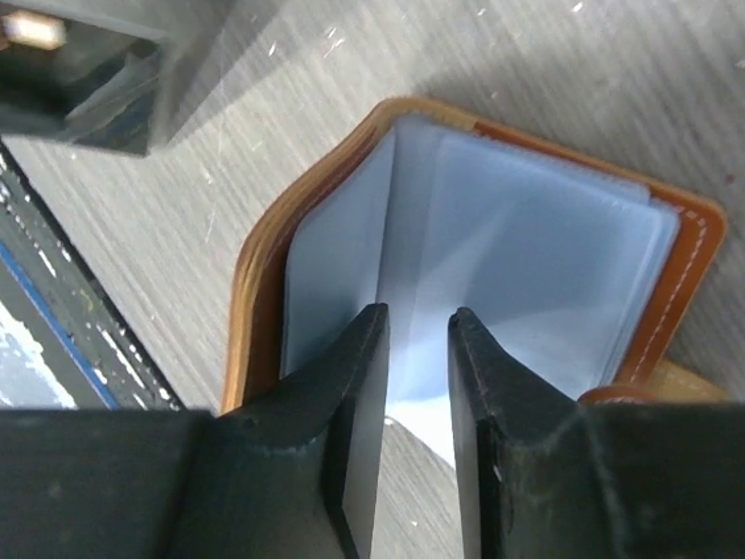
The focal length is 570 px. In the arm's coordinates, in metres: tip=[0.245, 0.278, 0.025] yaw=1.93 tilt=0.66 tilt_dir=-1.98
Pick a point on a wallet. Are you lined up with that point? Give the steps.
Wallet: pixel (451, 214)
Where the gripper would land if lowered vertically: (420, 312)
Gap right in the picture ≈ 0.008 m
Gap up in the picture ≈ 0.029 m
Picture right, in the arm's axes = (cos(yaw), sin(yaw)) = (cos(1.93), sin(1.93)) = (-0.352, 0.936)
Picture up, in the arm's axes = (-sin(yaw), cos(yaw)) = (-0.936, -0.352)
Move = gap right * picture right + gap up * picture up = 0.008 * (-0.352, 0.936) + 0.029 * (-0.936, -0.352) = (-0.030, -0.003) m
New position = tip + move = (0.245, 0.278) + (-0.030, -0.003) = (0.215, 0.275) m
Length of the move = sqrt((-0.030)^2 + (-0.003)^2) = 0.030 m
Lined up (within 0.02 m)? 0.030 >= 0.02, so no
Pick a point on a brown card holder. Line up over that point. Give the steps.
Brown card holder: pixel (653, 374)
Where the gripper would land if lowered vertically: (420, 312)
Gap right in the picture ≈ 0.058 m
Gap up in the picture ≈ -0.004 m
Picture right, in the arm's axes = (cos(yaw), sin(yaw)) = (cos(1.93), sin(1.93)) = (-0.352, 0.936)
Picture up, in the arm's axes = (-sin(yaw), cos(yaw)) = (-0.936, -0.352)
Move = gap right * picture right + gap up * picture up = 0.058 * (-0.352, 0.936) + (-0.004) * (-0.936, -0.352) = (-0.017, 0.056) m
New position = tip + move = (0.245, 0.278) + (-0.017, 0.056) = (0.228, 0.334) m
Length of the move = sqrt((-0.017)^2 + 0.056^2) = 0.059 m
Already lined up (within 0.02 m)? 0.059 >= 0.02, so no
